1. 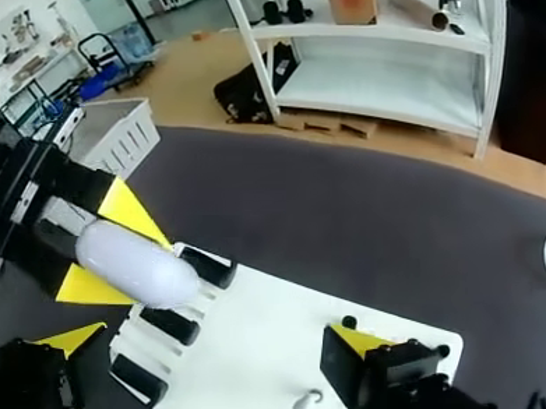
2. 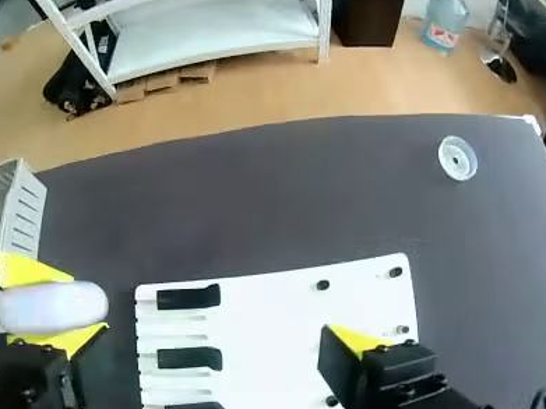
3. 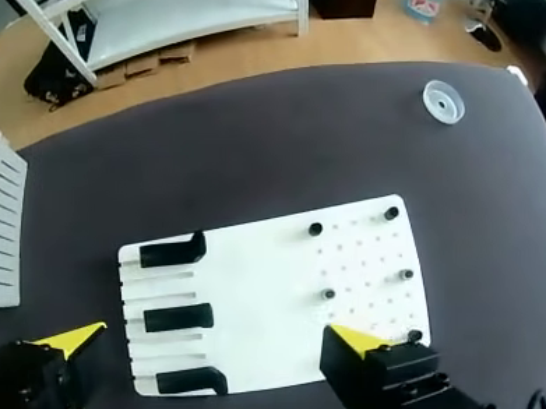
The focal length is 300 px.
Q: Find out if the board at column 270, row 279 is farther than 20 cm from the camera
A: Yep.
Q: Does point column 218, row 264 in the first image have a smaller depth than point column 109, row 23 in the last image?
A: Yep.
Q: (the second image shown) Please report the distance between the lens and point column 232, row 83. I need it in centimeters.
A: 137.8 cm.
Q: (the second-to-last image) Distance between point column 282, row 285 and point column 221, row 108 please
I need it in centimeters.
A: 118.7 cm.
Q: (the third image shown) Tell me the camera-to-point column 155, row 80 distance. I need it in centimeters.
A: 129.7 cm.
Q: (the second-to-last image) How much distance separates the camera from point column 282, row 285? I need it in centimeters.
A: 28.8 cm.
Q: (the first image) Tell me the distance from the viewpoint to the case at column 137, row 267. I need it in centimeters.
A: 10.0 cm.
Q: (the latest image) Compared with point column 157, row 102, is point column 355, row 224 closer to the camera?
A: Yep.
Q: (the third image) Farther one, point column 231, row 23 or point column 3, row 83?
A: Point column 3, row 83.
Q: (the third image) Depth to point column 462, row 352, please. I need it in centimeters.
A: 24.0 cm.
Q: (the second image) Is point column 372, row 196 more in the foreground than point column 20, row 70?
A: Yep.
